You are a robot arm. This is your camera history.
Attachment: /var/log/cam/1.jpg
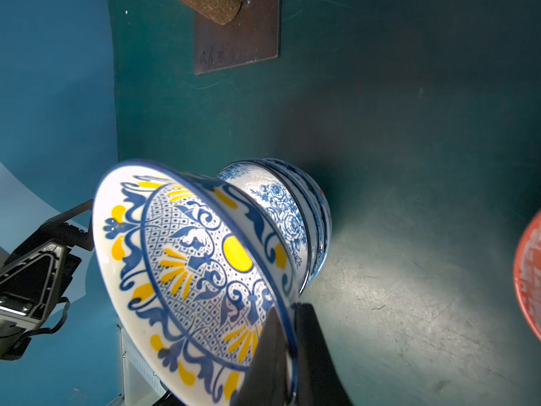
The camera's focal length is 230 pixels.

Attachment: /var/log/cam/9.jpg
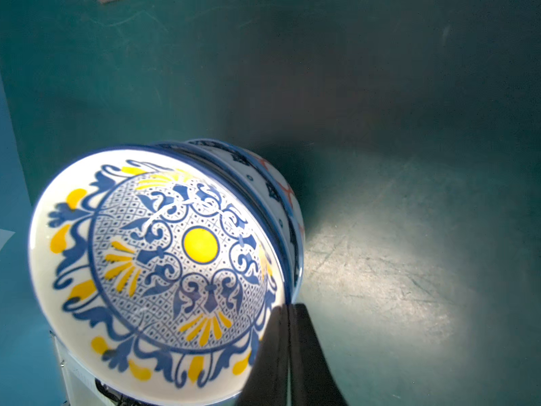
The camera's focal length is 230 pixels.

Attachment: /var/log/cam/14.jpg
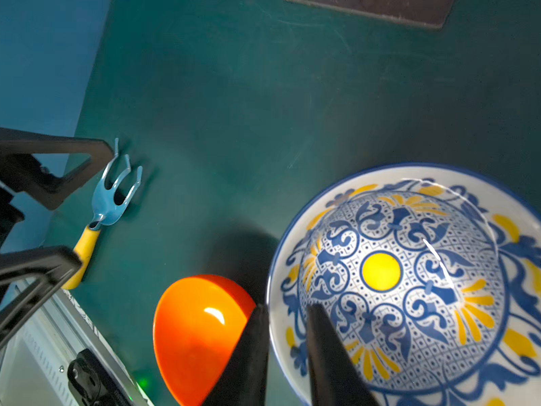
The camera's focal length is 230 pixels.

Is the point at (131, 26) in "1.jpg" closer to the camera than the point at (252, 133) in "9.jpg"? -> Nope
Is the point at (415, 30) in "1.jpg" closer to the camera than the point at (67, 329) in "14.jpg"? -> Yep
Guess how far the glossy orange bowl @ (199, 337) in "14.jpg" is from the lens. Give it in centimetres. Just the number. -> 24.3
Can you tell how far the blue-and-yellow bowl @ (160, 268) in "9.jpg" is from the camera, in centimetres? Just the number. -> 15.0
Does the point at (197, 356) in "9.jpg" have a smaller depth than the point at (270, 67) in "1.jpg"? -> Yep
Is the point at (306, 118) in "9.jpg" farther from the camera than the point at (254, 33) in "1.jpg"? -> Nope
